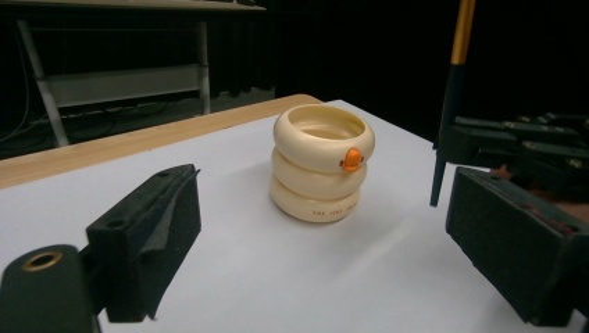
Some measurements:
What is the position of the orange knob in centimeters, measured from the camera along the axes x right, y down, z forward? 5.1, -0.5, 26.4
